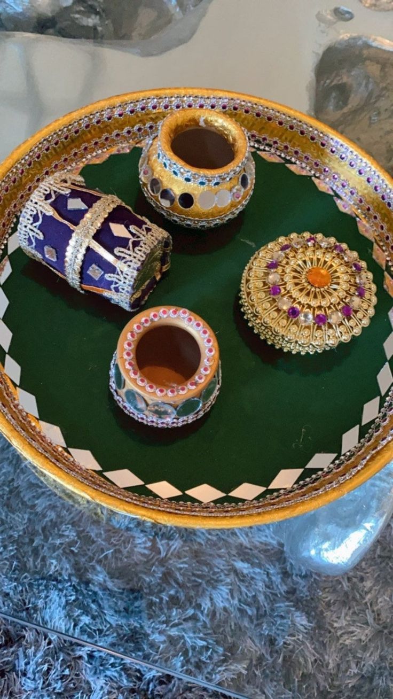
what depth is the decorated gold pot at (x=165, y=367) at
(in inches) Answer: 21.9
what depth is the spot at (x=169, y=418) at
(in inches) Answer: 21.1
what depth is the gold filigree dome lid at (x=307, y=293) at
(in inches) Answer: 21.9
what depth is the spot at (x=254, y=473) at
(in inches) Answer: 21.8
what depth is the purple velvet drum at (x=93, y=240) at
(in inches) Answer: 21.0
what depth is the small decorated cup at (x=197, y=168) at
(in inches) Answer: 22.4
